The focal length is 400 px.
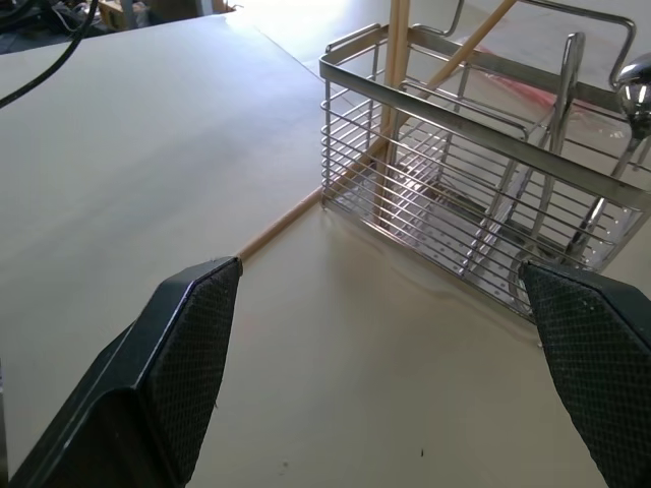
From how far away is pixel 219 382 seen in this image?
8.5cm

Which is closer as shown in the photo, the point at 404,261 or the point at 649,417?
the point at 649,417

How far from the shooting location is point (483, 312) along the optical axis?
0.292 meters

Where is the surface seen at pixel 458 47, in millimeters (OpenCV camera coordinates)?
(94, -134, 270)

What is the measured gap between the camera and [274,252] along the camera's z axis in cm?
33.6

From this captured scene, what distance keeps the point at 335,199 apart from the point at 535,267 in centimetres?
27.8

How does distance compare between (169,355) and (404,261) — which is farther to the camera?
(404,261)

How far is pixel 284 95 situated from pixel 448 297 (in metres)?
0.346

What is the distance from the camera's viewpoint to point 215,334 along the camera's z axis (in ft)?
0.272

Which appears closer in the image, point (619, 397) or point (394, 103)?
point (619, 397)

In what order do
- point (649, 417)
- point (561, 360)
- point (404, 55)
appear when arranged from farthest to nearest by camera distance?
point (404, 55) > point (561, 360) > point (649, 417)

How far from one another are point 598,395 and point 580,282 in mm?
21

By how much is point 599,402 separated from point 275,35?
68.3 cm

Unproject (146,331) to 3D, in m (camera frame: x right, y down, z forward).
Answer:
(-0.028, 0.014, 0.065)

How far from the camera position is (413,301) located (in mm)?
302

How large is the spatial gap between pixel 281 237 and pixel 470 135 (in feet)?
0.621

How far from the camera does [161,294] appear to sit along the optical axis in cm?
7.4

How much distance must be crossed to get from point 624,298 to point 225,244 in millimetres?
303

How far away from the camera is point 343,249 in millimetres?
340

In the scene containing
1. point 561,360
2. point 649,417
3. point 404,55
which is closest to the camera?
point 649,417

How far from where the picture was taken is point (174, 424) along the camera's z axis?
6.4cm

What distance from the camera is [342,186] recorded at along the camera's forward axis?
36.6 centimetres

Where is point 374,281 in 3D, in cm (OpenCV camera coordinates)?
(4.3, 2.9, 31.7)
